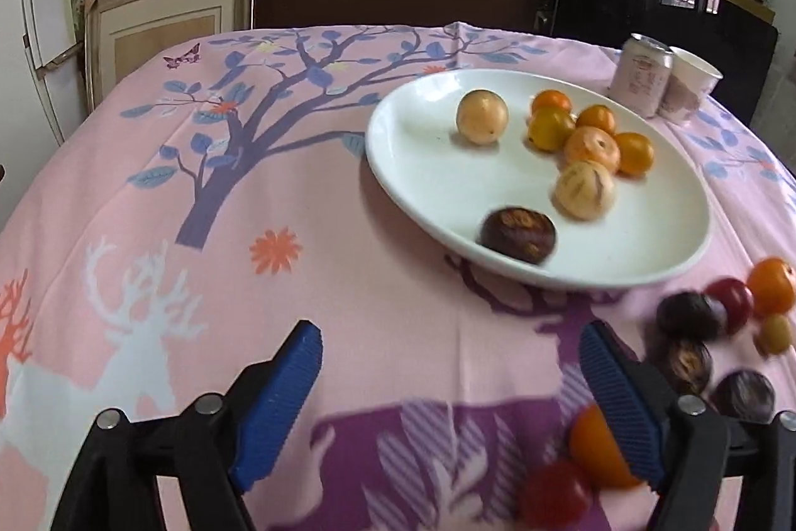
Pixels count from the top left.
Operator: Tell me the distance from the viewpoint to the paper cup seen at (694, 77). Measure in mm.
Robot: Roughly 363 millimeters.
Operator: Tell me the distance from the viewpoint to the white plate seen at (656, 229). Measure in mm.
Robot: Roughly 252 millimeters.
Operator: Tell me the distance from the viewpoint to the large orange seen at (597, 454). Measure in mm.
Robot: Roughly 121 millimeters.
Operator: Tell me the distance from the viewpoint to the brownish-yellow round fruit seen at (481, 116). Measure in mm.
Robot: Roughly 280 millimeters.
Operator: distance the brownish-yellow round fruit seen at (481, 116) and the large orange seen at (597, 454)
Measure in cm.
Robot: Roughly 23.4 centimeters.
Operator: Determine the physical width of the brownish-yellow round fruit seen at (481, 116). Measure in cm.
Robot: Roughly 3.9 centimeters.
